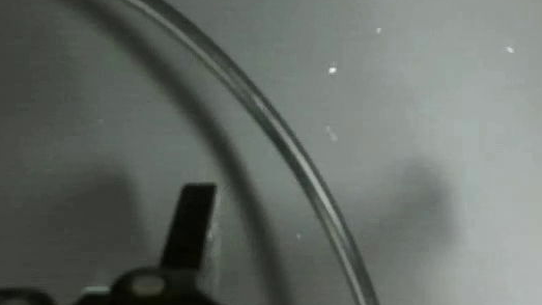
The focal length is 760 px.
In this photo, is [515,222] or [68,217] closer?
[68,217]

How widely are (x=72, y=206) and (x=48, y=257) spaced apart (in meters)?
0.014

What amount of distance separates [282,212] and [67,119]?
0.059m

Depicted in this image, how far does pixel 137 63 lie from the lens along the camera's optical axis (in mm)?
188

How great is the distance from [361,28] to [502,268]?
0.078 metres

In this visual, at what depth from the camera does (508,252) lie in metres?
0.211

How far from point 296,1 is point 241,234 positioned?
6.2cm

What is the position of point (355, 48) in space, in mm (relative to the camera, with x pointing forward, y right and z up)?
(198, 22, 27)

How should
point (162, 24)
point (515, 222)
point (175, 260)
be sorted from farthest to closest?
point (515, 222)
point (162, 24)
point (175, 260)

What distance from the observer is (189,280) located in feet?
0.401

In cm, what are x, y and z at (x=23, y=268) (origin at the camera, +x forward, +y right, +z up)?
(18.8, -6.1, -2.8)

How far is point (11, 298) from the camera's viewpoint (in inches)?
4.26

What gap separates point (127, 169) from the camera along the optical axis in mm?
191

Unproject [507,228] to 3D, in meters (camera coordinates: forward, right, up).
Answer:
(0.210, 0.066, -0.021)

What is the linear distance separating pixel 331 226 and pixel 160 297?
86mm

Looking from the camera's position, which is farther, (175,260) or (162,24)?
(162,24)

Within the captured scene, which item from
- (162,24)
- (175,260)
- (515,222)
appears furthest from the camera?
(515,222)

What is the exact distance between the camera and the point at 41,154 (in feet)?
0.612

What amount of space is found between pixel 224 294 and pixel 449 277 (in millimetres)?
62

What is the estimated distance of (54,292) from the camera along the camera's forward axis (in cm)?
19.0

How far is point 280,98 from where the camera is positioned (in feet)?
0.642

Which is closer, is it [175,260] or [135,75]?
[175,260]

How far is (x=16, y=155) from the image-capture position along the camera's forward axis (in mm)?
185
